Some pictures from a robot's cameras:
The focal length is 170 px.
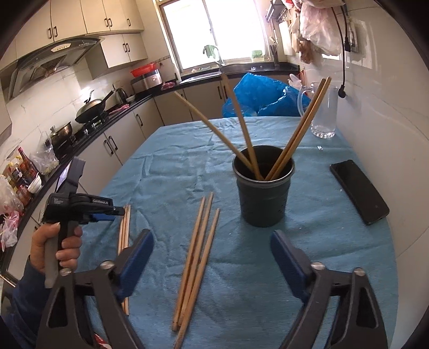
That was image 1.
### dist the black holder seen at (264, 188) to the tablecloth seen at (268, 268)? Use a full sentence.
The tablecloth seen at (268, 268) lies at a distance from the black holder seen at (264, 188) of about 11.2 centimeters.

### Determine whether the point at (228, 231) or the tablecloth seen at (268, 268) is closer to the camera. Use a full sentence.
Of the point at (228, 231) and the tablecloth seen at (268, 268), the lower depth value goes to the tablecloth seen at (268, 268).

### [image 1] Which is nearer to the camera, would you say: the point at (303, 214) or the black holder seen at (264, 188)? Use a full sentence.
The nearer to the camera, of the point at (303, 214) and the black holder seen at (264, 188), is the black holder seen at (264, 188).

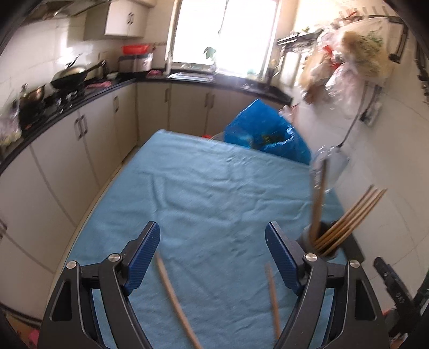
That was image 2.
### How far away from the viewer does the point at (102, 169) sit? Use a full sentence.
In camera coordinates, the point at (102, 169) has a depth of 109.7 centimeters.

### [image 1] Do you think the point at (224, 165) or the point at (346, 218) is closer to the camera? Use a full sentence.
Of the two, the point at (224, 165) and the point at (346, 218), the one nearest the camera is the point at (346, 218).

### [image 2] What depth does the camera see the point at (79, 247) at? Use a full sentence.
The range from the camera to the point at (79, 247) is 21.7 centimeters.

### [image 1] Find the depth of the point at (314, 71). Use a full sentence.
Seen from the camera, the point at (314, 71) lies at a depth of 66.3 centimeters.

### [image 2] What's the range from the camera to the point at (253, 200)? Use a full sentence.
The distance between the lens and the point at (253, 200) is 40.2 centimeters.

